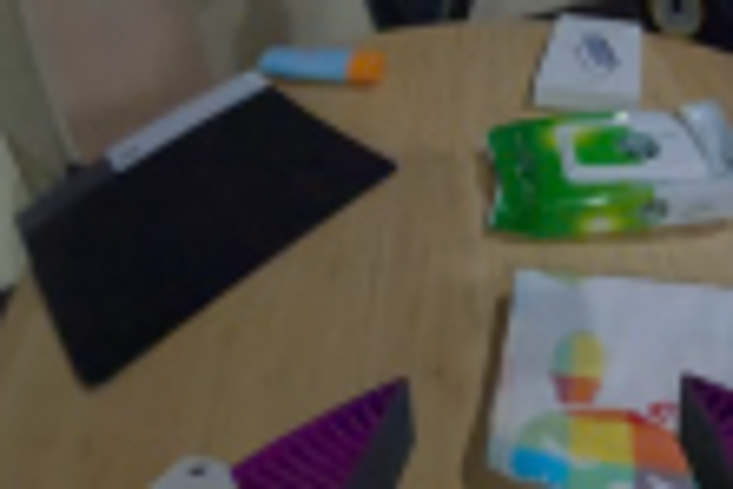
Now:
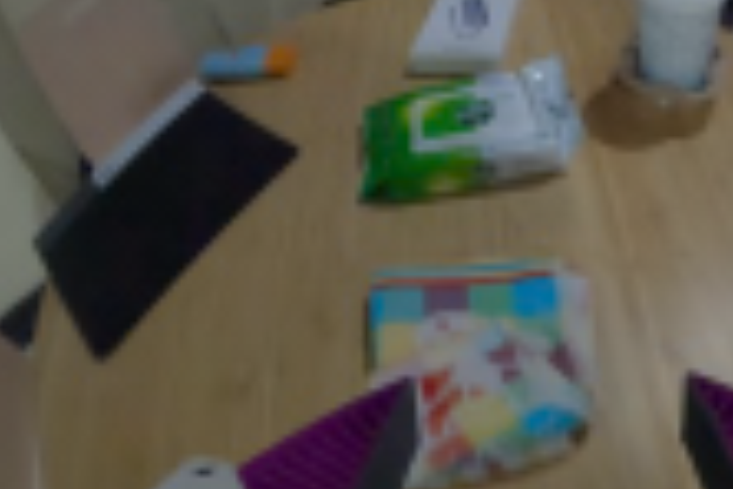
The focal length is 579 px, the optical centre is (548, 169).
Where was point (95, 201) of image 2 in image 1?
[113, 182]
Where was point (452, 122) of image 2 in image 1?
[610, 152]
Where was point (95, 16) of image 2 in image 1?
[122, 6]
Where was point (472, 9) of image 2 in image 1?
[597, 50]
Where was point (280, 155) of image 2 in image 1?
[371, 168]
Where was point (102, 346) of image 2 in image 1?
[98, 366]
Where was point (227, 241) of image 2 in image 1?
[299, 258]
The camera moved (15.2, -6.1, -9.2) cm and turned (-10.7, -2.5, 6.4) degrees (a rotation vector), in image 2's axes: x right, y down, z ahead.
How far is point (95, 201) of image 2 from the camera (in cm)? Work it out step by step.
Match in image 1: (113, 182)
Lens distortion: too large to triangulate
Depth by eye ≈ 52.1 cm
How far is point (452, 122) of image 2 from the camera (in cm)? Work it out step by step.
Match in image 1: (610, 152)
Lens distortion: small
Without the rotation = (610, 152) rotated by (10.7, 2.5, -6.4) degrees = (629, 33)
Parallax in x = 629 − 452 = 177 px
Pixels from centre = 629 − 548 = 81 px
Depth = (focal length × move right − pixels from centre × move ahead) ÷ parallax = (579 × 15.2 − 81 × (-9.2)) ÷ 177 = (8800.8 − (-745.2)) ÷ 177 = 9546 ÷ 177 = 53.9 cm
